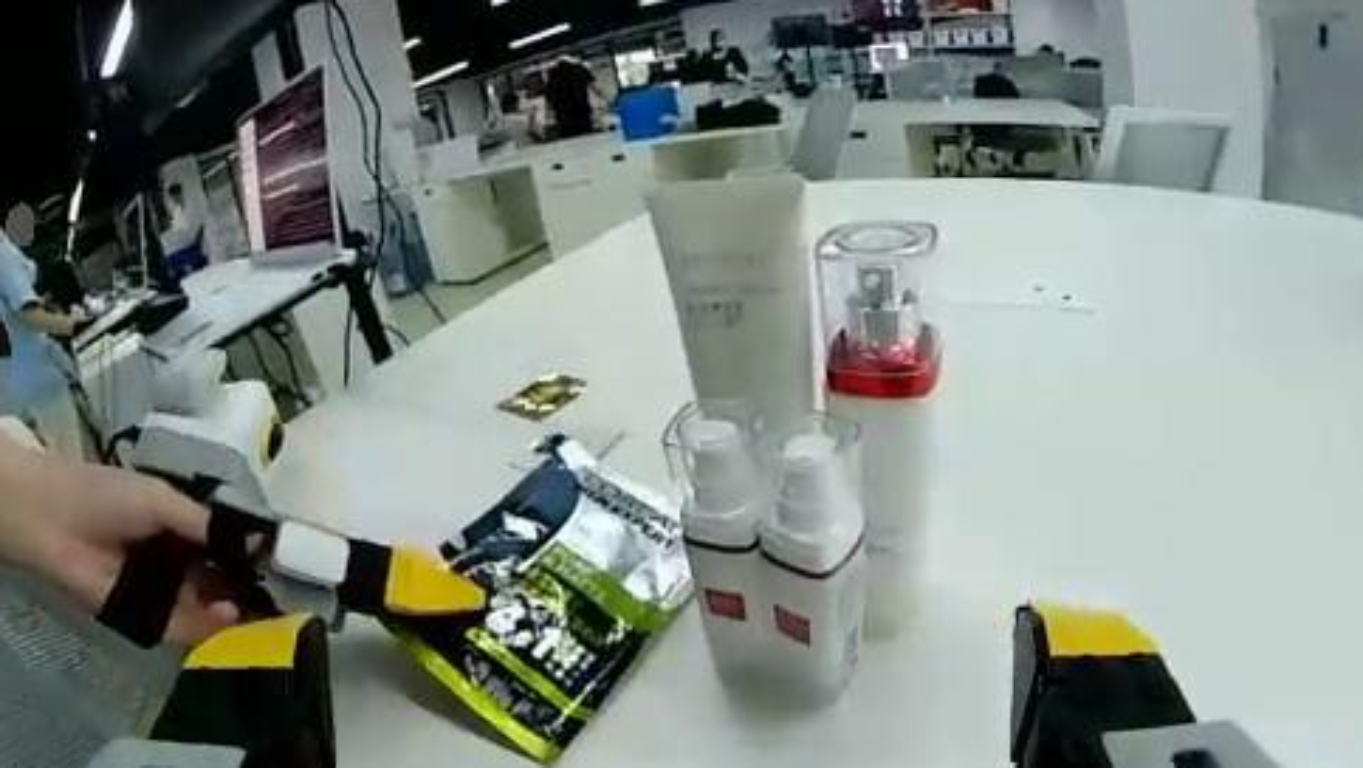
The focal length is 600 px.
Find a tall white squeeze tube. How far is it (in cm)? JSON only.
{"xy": [729, 235], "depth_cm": 20.0}
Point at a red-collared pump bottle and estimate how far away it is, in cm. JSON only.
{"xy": [881, 334], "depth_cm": 18.3}
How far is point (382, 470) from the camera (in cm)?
44.3
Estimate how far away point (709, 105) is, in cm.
275.7
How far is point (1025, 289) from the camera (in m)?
0.51
